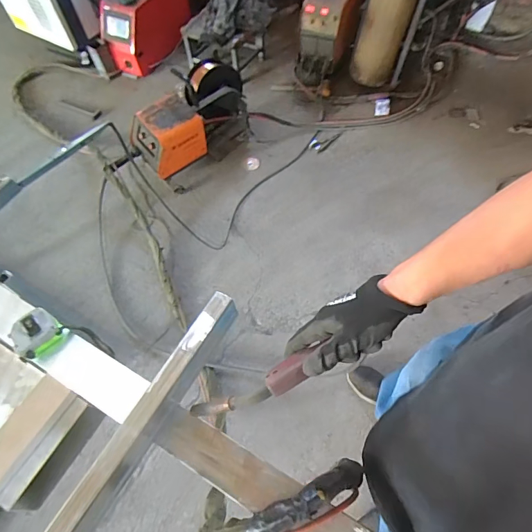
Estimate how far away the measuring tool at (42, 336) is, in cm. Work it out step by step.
Edge pixels: (18, 354), (55, 317)
Physical size across the view: about 7.1 cm
Apparent size = sqrt((55 - 18)^2 + (354 - 317)^2) = 52 px
Focal length: about 400 px
Depth = focal length * physical size / apparent size = 400 * 7.1 / 52 = 54.6 cm
